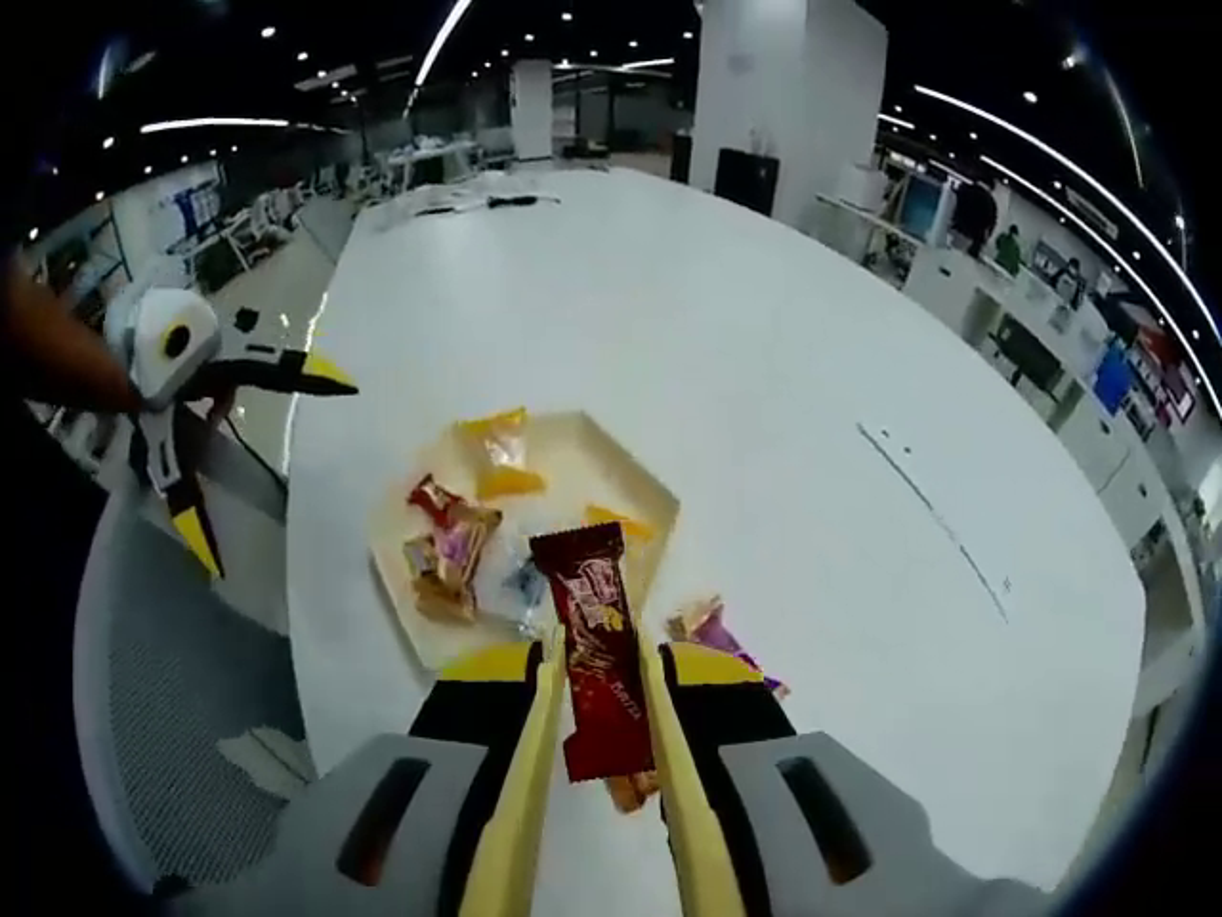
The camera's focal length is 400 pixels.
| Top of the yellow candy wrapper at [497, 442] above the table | 1.5 inches |
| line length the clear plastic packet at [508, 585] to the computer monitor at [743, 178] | 109.9 inches |
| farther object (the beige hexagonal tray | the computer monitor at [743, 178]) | the computer monitor |
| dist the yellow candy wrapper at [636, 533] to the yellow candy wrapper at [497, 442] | 5.1 inches |
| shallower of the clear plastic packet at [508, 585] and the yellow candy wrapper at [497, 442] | the clear plastic packet |
